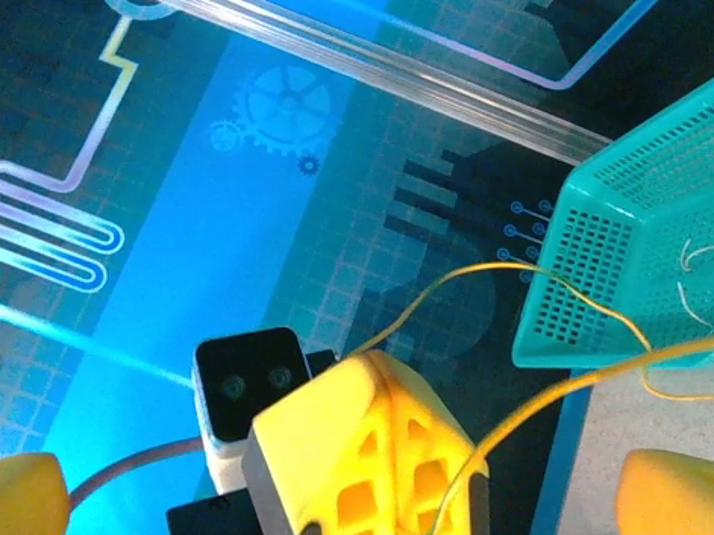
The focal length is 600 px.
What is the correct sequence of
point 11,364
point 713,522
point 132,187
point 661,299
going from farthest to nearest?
point 132,187 > point 11,364 > point 661,299 > point 713,522

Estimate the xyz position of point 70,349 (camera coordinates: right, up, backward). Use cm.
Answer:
(-35.1, -10.0, -71.0)

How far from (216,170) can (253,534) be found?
662mm

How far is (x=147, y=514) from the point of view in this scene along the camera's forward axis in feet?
2.255

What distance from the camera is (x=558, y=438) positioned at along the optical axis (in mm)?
768

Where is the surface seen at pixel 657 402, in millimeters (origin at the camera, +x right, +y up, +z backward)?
(299, -135, -602)

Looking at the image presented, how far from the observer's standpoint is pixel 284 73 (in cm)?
83.1

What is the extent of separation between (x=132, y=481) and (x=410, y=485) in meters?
0.654

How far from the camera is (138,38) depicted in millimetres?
805

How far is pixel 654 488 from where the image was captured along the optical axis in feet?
0.283

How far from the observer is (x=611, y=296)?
0.724 metres

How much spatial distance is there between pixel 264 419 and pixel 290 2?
2.538 feet

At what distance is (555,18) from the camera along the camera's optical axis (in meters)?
0.683

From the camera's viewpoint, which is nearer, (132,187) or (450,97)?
(132,187)

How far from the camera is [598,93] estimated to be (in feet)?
2.554

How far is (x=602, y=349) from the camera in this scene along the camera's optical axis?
2.304 ft

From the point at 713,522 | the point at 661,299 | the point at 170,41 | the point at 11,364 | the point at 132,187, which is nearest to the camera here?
the point at 713,522

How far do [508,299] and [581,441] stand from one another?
0.669ft

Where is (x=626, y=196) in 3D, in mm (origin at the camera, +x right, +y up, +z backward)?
(325, 86, -727)

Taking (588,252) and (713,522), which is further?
(588,252)

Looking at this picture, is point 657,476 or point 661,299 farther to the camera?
point 661,299

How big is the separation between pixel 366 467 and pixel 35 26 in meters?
0.872

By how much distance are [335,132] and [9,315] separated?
0.482m
